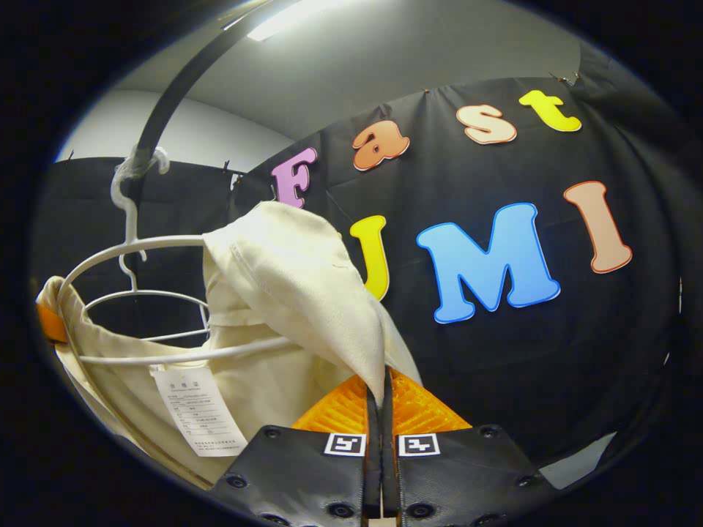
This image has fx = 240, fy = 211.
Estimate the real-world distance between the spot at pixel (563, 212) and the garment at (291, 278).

67.6cm.

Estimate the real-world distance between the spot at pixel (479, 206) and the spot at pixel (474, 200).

2.7cm.

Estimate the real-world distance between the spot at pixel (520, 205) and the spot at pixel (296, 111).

226.0cm.

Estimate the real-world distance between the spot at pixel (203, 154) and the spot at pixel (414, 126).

186.3cm.

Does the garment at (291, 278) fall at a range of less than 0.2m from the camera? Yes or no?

Yes.

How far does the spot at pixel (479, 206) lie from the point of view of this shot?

55.1cm.

